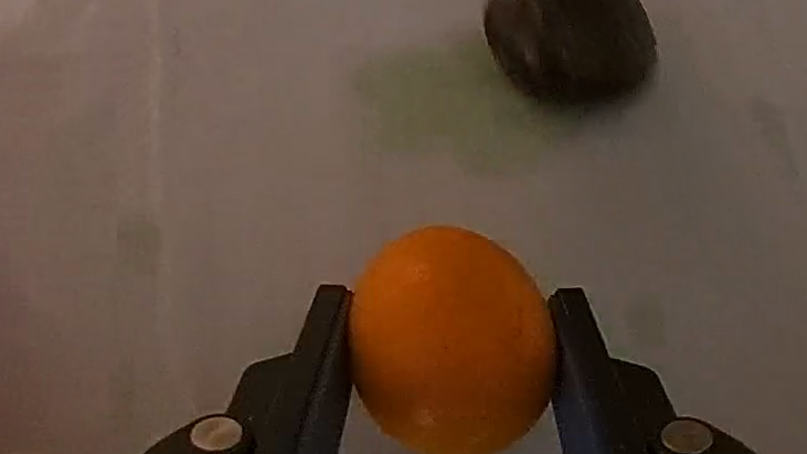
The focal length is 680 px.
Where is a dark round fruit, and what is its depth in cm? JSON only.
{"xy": [565, 27], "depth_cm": 16.5}
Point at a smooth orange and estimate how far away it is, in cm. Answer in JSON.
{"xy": [449, 325], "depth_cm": 9.7}
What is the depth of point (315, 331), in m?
0.097
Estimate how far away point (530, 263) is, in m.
0.154
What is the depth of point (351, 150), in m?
0.164
